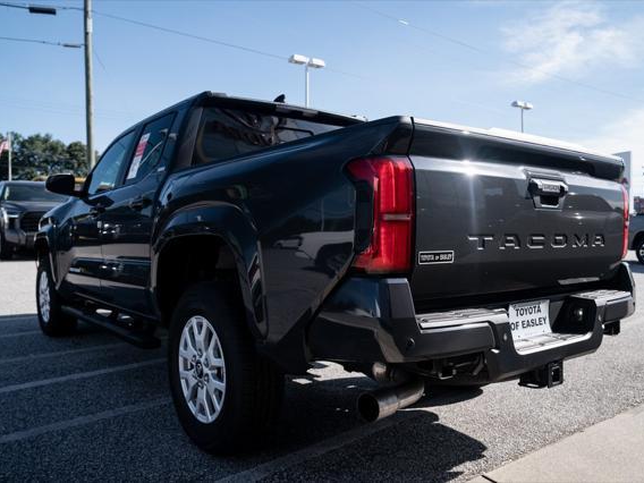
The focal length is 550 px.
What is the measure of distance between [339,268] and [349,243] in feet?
0.35

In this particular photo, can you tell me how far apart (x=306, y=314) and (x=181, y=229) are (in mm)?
1128

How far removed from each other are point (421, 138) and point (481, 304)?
2.59 ft

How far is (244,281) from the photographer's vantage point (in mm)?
2533

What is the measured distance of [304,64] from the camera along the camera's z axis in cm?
2278

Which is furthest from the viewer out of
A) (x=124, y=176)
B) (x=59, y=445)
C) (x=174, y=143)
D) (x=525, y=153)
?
(x=124, y=176)

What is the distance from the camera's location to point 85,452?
2.82 m

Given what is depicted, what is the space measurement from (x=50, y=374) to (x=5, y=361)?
70cm

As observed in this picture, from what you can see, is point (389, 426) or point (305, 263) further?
point (389, 426)

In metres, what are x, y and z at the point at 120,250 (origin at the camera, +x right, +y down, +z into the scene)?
(-1.44, 0.06, 3.95)

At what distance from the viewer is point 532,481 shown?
2.52 m

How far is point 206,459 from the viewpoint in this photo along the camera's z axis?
274 centimetres

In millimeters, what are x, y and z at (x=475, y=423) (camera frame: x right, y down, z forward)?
(905, 1072, 3246)

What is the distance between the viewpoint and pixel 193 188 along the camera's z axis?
9.81ft

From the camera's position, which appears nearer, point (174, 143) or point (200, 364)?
point (200, 364)

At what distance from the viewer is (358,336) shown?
2.00 meters

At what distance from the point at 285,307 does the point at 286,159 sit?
0.63 metres

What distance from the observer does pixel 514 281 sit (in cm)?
246

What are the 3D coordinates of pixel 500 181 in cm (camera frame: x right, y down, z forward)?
(75, -25, 233)

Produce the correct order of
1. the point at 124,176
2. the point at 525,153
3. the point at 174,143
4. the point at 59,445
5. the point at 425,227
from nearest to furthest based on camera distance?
the point at 425,227 < the point at 525,153 < the point at 59,445 < the point at 174,143 < the point at 124,176

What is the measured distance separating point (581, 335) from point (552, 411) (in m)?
1.06

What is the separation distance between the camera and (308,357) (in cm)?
223

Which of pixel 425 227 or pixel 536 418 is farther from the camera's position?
pixel 536 418
